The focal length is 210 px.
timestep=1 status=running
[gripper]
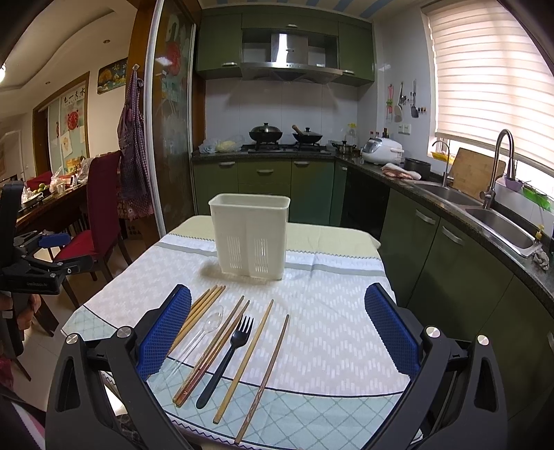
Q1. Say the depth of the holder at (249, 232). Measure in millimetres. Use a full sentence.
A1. The estimated depth of the holder at (249, 232) from the camera is 382 mm.

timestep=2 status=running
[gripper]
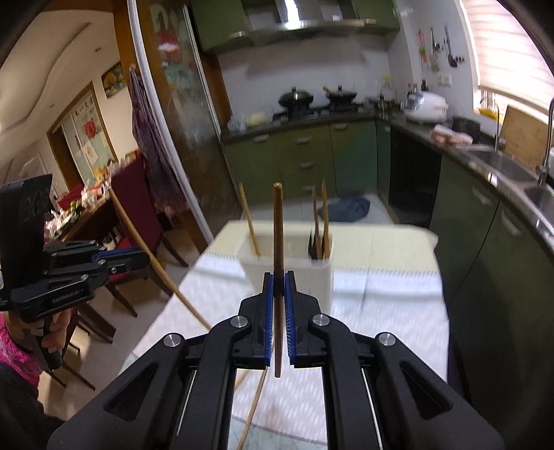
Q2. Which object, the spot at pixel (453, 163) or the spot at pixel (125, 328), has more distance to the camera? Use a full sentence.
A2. Of the spot at pixel (453, 163) and the spot at pixel (125, 328), the one farther from the camera is the spot at pixel (125, 328).

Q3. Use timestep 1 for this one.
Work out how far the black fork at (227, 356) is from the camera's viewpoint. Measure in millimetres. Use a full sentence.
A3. The distance between the camera and the black fork at (227, 356) comes out to 258 mm.

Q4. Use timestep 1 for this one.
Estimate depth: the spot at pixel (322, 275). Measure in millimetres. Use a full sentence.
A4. The picture puts the spot at pixel (322, 275) at a depth of 440 mm.

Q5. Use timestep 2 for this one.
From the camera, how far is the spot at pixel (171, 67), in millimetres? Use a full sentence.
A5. The depth of the spot at pixel (171, 67) is 925 mm.

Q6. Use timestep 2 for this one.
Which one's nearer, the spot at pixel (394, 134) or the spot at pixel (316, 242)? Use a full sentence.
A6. Between the spot at pixel (394, 134) and the spot at pixel (316, 242), the one closer to the camera is the spot at pixel (316, 242).

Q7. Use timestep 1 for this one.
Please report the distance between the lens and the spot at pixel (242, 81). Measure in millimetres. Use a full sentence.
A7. The camera sees the spot at pixel (242, 81) at a depth of 1891 mm.

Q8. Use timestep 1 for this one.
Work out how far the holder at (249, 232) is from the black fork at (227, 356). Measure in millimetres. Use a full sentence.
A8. The 3D distance between the holder at (249, 232) and the black fork at (227, 356) comes to 216 mm.

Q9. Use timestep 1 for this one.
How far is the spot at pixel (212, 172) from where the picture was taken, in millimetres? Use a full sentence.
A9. The distance from the camera to the spot at pixel (212, 172) is 1789 mm.

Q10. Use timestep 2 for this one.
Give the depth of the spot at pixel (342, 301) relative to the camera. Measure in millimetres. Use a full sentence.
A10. Relative to the camera, the spot at pixel (342, 301) sits at a depth of 378 mm.

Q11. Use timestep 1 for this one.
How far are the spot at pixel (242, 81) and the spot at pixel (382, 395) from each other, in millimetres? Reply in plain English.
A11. Straight-line distance, the spot at pixel (242, 81) to the spot at pixel (382, 395): 2539 mm.

